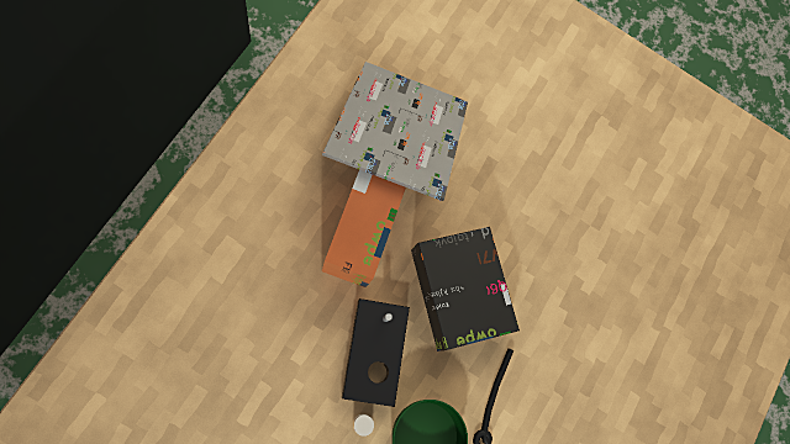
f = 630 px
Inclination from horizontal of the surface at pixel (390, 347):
0°
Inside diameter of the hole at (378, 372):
2 centimeters
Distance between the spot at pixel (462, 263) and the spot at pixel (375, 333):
10 centimeters
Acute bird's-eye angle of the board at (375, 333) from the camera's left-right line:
81°
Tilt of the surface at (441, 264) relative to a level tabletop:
0°
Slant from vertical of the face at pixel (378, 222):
90°
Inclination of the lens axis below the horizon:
74°
